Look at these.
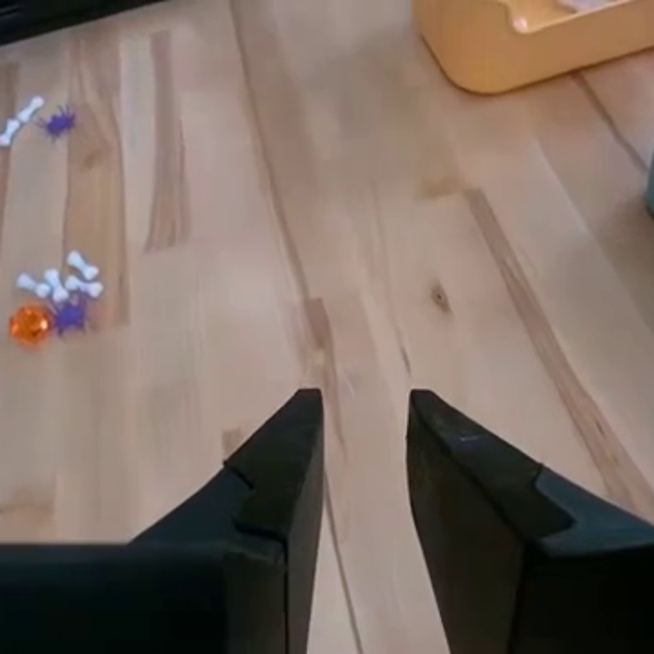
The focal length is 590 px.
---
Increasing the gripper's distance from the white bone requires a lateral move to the right.
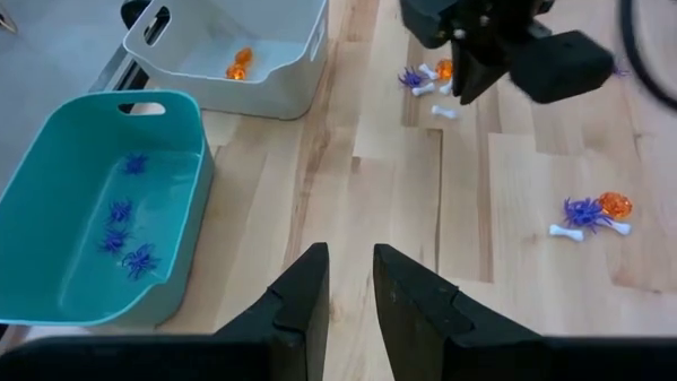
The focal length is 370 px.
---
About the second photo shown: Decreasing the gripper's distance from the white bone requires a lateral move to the right.
